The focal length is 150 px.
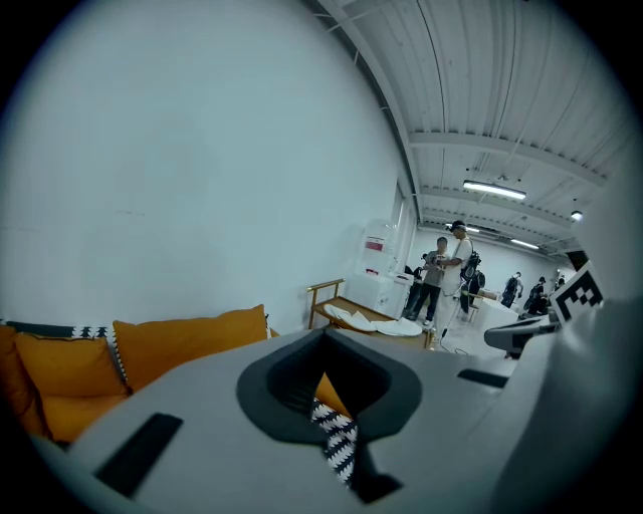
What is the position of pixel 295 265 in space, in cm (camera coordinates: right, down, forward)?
(-14.4, 5.2, 82.7)

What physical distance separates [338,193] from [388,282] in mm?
825

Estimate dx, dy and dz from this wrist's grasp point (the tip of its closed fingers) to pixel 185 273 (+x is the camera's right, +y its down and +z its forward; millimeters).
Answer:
(-468, 6, 299)

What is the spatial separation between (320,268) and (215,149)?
0.844m

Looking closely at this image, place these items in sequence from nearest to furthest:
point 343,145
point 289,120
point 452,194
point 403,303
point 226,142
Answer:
point 226,142
point 289,120
point 343,145
point 403,303
point 452,194

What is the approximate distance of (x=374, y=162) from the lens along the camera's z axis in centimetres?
132.3

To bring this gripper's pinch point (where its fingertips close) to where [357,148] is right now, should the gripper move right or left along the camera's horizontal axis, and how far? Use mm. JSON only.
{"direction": "right", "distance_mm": 272}

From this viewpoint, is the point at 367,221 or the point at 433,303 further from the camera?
the point at 433,303

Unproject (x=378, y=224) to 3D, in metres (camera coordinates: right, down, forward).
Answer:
(0.474, -0.269, 1.224)

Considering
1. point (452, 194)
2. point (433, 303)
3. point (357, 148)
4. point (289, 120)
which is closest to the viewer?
point (289, 120)

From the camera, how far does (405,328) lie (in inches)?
27.24

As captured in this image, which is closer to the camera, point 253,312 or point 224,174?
point 224,174

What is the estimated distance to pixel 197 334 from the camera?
347 millimetres

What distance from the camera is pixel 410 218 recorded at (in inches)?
155.98

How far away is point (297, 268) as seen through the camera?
0.843 meters

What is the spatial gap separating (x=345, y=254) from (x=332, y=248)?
0.673 feet

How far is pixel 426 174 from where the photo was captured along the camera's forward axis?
2587mm

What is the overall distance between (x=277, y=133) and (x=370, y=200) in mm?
1093

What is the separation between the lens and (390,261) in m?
1.222

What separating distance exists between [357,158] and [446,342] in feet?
9.187

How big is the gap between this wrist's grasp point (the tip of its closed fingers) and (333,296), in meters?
1.026

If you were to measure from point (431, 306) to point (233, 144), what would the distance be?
10.632 ft

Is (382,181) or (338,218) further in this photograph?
(382,181)

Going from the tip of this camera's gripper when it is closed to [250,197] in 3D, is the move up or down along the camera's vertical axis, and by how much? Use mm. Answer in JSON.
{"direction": "up", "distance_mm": 285}

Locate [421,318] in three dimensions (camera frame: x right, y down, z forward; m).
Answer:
(1.893, 1.198, 2.473)

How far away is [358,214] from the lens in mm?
1259

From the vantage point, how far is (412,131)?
5.386ft
